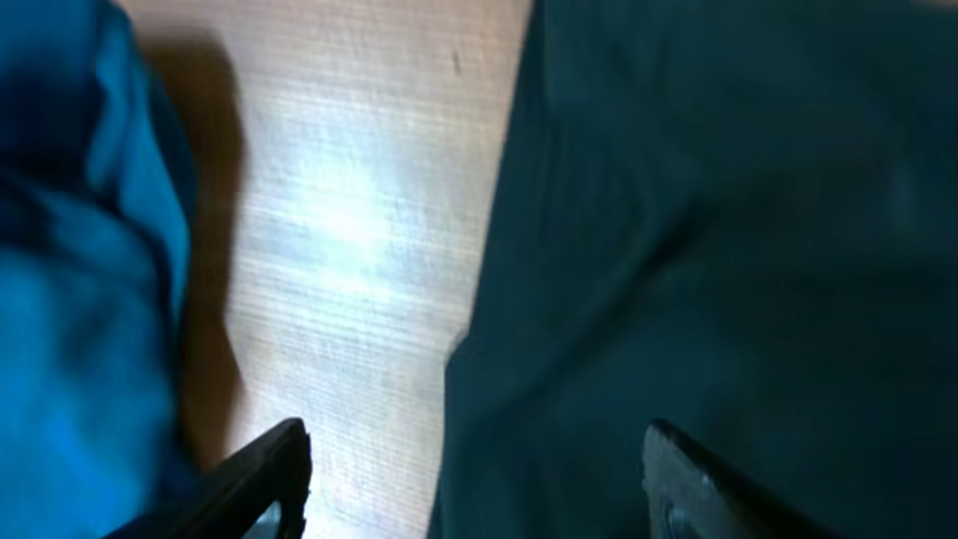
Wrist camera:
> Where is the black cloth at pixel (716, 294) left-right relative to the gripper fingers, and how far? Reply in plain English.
Roughly 0.079 m to the right for the black cloth at pixel (716, 294).
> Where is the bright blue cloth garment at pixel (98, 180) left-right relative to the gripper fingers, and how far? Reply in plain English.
Roughly 0.132 m to the left for the bright blue cloth garment at pixel (98, 180).
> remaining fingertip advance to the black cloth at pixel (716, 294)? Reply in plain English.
Close to 0.070 m.
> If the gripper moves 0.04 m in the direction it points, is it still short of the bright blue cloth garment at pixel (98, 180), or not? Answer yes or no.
yes
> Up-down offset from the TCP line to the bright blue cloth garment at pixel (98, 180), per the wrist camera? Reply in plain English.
0.027 m up relative to the gripper axis.
